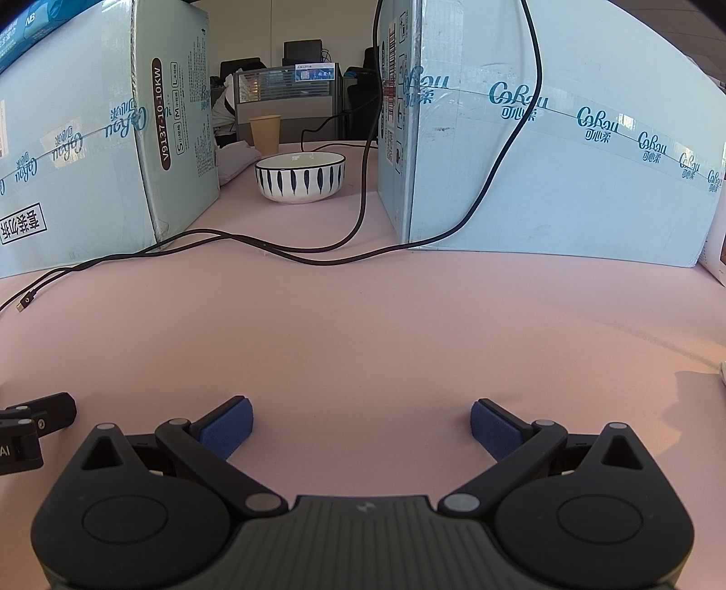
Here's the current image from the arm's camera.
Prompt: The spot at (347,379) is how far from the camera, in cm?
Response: About 16.9cm

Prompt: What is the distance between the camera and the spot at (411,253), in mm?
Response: About 278mm

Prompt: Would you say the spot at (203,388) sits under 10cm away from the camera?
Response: No

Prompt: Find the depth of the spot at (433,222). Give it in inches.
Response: About 10.5in

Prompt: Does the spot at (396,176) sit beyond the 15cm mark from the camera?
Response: Yes

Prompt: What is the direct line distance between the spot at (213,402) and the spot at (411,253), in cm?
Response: About 19.3cm

